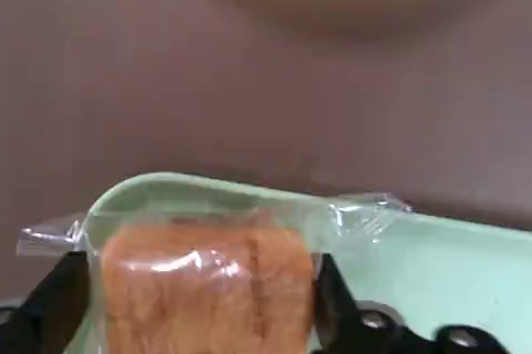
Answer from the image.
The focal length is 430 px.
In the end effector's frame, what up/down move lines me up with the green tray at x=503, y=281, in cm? down 2.0 centimeters
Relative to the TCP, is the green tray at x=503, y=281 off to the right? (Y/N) Y
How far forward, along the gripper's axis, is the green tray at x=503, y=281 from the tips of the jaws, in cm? around 2.7 centimeters
